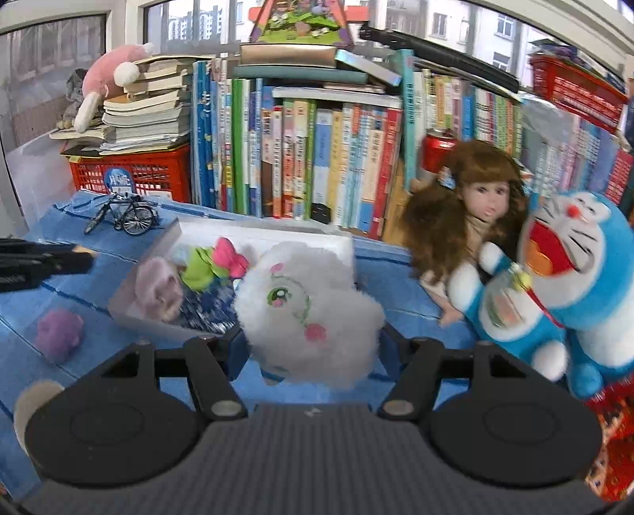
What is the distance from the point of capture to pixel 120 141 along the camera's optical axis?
0.457m

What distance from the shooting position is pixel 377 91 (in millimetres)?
398

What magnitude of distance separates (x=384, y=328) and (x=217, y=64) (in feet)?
1.510

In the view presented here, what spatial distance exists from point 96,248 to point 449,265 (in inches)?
22.57

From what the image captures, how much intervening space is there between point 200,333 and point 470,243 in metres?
0.359

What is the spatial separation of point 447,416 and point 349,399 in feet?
0.807

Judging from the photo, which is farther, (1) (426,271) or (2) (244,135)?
(2) (244,135)

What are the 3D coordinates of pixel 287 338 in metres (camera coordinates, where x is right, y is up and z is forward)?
(-0.010, -0.034, 0.112)

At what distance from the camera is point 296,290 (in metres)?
0.120

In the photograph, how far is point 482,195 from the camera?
13.01 inches

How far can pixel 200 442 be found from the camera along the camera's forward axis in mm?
44

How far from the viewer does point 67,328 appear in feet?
0.863

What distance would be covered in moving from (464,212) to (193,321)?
14.47 inches

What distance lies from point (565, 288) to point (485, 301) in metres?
0.115

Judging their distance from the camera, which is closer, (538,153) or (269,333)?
(269,333)

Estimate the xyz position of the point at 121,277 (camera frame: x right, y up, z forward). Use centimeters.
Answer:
(-28.8, -3.9, 37.8)

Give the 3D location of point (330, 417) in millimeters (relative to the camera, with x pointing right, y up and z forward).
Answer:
(4, -34, 53)

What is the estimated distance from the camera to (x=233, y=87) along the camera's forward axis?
16.38 inches

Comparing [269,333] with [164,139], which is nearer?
[269,333]

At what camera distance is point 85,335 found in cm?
29.0

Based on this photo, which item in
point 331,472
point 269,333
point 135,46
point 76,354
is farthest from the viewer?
point 135,46

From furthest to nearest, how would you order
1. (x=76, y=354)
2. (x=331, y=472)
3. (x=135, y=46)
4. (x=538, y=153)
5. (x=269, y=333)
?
(x=135, y=46) → (x=538, y=153) → (x=76, y=354) → (x=269, y=333) → (x=331, y=472)

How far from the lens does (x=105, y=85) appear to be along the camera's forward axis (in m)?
0.404
